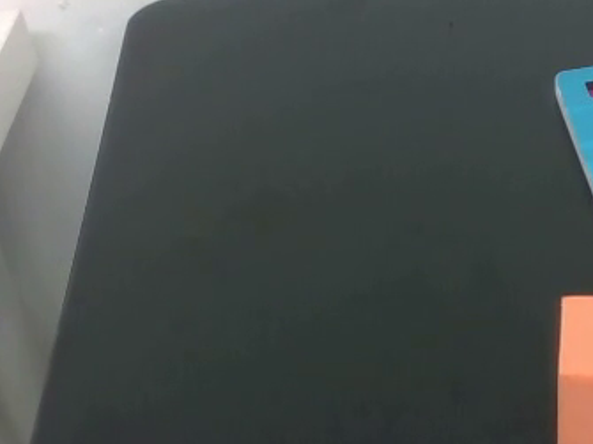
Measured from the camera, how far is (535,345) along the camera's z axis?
367 millimetres

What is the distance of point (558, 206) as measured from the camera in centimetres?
42.9

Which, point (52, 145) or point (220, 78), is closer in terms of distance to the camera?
point (220, 78)

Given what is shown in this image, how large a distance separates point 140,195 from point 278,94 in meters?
0.10

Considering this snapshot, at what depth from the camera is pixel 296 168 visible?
0.48m

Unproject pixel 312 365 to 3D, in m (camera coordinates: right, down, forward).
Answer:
(0.005, 0.050, 0.375)

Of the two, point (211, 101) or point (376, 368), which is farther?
point (211, 101)

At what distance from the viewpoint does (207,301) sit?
1.354ft

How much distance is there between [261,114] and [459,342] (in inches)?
7.52

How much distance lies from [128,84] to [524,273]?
256mm

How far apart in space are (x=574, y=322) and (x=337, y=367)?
0.09m

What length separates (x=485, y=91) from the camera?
50.8cm

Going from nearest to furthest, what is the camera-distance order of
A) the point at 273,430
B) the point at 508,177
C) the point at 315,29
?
1. the point at 273,430
2. the point at 508,177
3. the point at 315,29

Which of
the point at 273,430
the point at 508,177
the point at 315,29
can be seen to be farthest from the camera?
the point at 315,29

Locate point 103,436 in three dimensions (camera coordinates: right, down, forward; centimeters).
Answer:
(-6.5, 7.2, 36.2)

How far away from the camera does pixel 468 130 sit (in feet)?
1.59

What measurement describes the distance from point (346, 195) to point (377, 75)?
102 millimetres

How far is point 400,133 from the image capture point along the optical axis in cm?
48.9

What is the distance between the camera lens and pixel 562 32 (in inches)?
21.37

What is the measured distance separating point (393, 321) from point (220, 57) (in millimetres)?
237

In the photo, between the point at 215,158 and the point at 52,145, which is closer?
the point at 215,158

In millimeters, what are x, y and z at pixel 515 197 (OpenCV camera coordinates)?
(90, -10, 438)

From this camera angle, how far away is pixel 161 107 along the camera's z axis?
540mm
